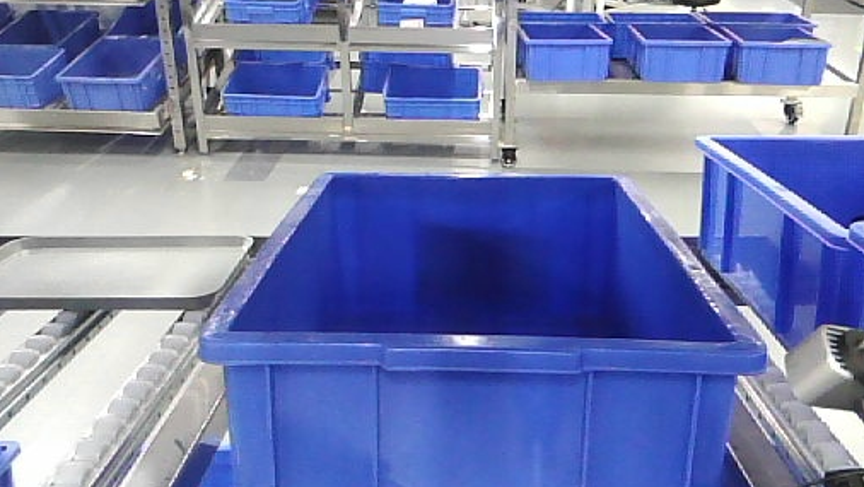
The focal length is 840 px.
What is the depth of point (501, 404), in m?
0.542
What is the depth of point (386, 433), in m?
0.549
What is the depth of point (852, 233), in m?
0.735
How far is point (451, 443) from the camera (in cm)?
55.0
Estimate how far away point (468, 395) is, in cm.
54.0
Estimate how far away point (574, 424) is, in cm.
54.4
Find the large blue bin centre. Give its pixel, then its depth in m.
(417, 361), 0.510 m
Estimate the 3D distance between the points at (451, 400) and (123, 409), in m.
0.416
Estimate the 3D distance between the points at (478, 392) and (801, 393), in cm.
26.1
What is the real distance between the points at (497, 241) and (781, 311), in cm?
32.2
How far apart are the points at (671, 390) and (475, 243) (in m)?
0.467
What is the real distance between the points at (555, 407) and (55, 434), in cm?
185.2
